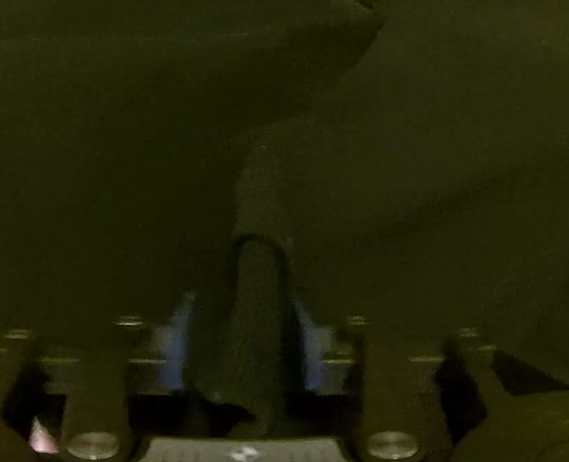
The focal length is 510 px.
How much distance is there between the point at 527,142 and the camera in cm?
18.4

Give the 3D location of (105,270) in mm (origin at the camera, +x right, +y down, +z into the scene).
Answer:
(-52, 12, 142)

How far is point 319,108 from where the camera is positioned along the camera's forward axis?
0.597 feet

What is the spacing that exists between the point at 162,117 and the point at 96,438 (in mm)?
119

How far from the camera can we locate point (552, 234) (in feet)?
0.568

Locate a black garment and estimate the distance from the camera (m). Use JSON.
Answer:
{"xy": [268, 69], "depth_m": 0.180}

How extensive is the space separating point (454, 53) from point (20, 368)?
0.657 ft

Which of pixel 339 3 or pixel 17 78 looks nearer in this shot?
pixel 17 78

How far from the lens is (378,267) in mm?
158

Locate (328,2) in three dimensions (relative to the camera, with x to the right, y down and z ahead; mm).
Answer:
(21, -99, 204)

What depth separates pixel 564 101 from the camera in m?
0.200

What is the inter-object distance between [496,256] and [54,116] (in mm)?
156

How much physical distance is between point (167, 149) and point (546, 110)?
6.25 inches

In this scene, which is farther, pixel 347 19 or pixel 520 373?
pixel 347 19

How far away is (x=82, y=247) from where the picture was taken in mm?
143

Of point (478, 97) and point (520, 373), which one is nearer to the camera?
point (520, 373)

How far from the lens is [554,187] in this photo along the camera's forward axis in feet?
0.594

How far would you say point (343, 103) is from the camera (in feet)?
0.604
